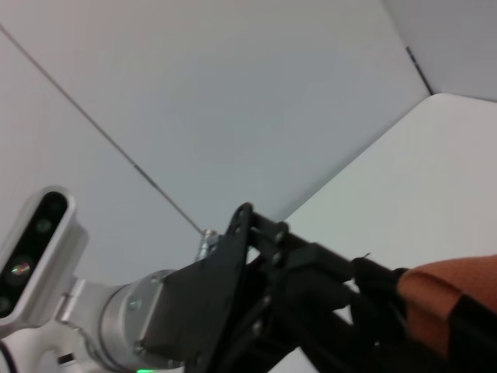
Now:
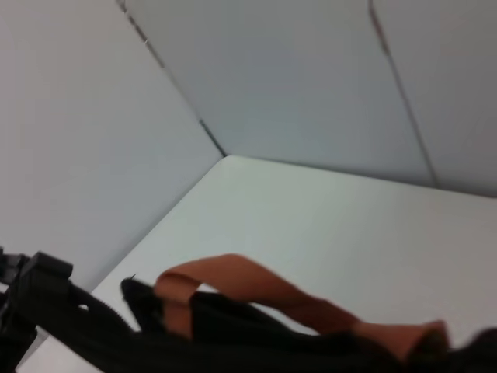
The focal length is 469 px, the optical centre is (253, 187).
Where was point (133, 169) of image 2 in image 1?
[326, 104]
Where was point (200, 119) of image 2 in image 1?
[406, 49]
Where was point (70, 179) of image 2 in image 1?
[263, 112]
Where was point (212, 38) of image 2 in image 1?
out of view
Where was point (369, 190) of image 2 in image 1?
out of view
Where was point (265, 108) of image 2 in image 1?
out of view
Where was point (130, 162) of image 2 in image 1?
[323, 97]
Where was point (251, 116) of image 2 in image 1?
[478, 46]
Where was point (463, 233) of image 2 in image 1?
out of view
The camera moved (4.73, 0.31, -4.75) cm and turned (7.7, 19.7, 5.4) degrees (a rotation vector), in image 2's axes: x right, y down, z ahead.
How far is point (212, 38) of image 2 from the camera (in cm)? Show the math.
In image 1: out of view, so can't triangulate
Estimated depth ~ 59.0 cm
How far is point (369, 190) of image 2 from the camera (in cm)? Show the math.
In image 1: out of view, so can't triangulate
Estimated depth ~ 55.7 cm
